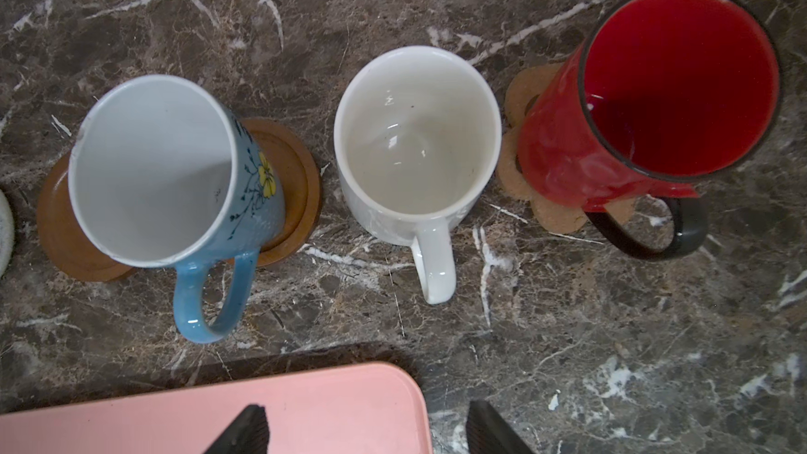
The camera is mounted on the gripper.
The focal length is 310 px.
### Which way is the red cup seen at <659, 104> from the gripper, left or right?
right

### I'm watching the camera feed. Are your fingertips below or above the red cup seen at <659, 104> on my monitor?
below

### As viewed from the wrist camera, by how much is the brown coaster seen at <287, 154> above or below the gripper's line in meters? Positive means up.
0.038

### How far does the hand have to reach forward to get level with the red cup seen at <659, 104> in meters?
0.141

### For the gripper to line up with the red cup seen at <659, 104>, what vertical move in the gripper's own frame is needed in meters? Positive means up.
0.074

